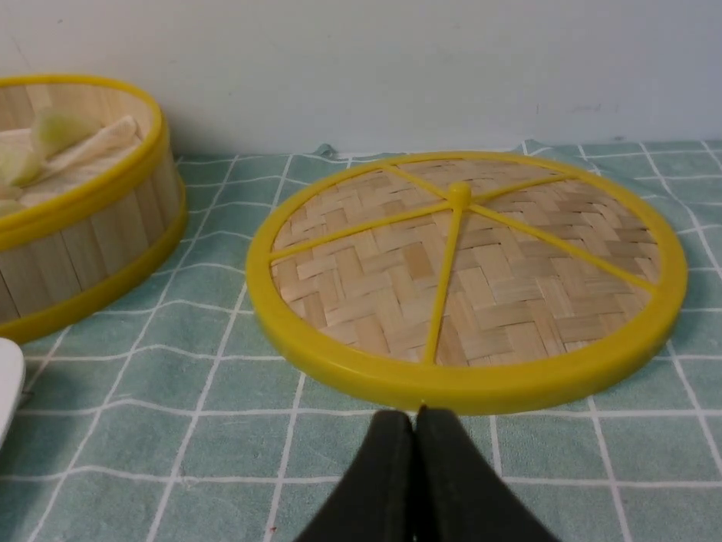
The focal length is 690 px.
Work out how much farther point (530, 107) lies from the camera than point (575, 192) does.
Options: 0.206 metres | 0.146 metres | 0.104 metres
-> 0.104 metres
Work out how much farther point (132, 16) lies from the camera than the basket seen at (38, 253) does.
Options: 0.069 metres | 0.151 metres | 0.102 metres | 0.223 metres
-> 0.151 metres
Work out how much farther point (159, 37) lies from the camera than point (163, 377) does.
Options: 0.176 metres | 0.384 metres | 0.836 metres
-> 0.176 metres
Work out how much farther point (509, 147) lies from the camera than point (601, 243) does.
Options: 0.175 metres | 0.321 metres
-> 0.175 metres
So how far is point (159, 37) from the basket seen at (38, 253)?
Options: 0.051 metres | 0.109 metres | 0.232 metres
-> 0.232 metres
